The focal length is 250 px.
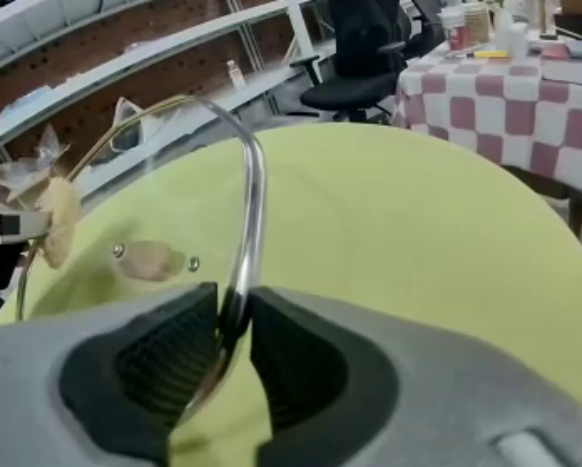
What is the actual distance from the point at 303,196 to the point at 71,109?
1711 mm

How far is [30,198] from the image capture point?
0.760 meters

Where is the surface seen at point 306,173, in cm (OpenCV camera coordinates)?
(1.9, -6.7, 28.5)

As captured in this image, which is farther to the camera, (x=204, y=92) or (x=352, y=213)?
(x=204, y=92)

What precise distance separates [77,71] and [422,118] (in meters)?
1.823

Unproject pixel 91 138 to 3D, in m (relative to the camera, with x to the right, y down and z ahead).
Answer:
(-1.286, -0.551, 1.221)

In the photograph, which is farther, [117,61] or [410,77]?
[117,61]

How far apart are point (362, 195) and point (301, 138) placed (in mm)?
154

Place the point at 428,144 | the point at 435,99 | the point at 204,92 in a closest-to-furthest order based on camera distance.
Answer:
the point at 428,144 → the point at 435,99 → the point at 204,92

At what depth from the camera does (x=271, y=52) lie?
6.113 feet

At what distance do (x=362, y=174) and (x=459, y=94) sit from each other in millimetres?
491

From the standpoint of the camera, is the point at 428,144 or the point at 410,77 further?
the point at 410,77

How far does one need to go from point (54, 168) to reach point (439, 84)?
1429mm

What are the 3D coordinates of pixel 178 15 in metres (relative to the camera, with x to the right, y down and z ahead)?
(-0.755, -1.518, 1.219)

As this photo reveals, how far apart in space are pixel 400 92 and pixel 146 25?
1.676 metres

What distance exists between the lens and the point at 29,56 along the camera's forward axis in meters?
0.712

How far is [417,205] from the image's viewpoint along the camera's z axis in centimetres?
21.1

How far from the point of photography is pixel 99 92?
1125 mm

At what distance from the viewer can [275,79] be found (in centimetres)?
133.0

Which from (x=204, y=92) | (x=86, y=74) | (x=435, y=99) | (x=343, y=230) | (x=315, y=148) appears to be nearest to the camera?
(x=343, y=230)

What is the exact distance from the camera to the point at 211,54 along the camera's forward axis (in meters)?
1.530

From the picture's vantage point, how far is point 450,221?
190 millimetres

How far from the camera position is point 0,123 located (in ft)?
1.628
